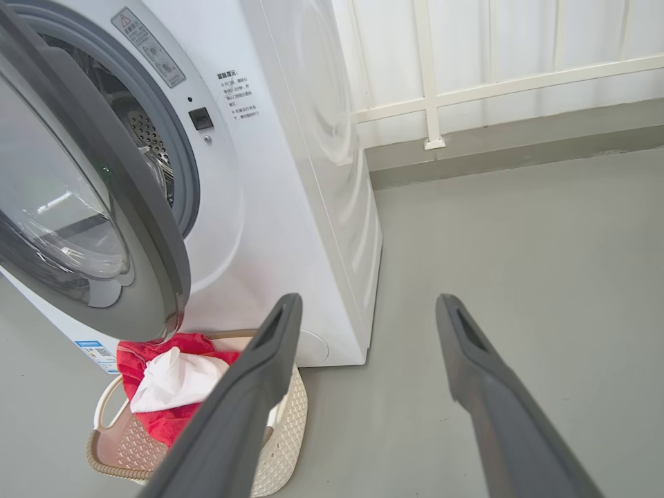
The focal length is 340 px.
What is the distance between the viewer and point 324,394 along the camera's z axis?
2.013 feet

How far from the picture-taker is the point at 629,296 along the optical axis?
1.953 feet

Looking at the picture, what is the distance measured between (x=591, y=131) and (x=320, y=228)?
3.693ft

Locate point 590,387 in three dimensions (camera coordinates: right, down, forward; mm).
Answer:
(403, 216, 479)

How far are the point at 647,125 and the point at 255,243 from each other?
1.29 m

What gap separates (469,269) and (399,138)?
0.81 m

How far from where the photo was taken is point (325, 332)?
58.0 centimetres

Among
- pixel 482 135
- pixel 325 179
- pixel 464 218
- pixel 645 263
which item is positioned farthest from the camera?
pixel 482 135

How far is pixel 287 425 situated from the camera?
48.3 cm

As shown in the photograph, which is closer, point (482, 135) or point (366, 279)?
point (366, 279)

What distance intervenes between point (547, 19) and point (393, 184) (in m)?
0.75

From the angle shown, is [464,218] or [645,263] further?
[464,218]

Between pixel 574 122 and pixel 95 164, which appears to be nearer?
pixel 95 164

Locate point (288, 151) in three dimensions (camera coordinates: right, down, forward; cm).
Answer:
(-5.0, -11.3, 40.9)

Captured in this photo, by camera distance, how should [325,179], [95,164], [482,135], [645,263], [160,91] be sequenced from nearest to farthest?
[95,164] → [160,91] → [325,179] → [645,263] → [482,135]

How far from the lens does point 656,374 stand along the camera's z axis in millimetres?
462

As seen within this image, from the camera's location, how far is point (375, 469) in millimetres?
476

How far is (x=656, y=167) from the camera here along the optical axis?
3.064 ft

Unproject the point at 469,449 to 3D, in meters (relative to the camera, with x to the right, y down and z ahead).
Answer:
(0.200, 0.293, 0.459)

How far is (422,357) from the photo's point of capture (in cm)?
62.0

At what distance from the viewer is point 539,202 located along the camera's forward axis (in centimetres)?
95.4

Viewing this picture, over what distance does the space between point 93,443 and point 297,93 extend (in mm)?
580

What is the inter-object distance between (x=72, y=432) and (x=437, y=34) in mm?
1561
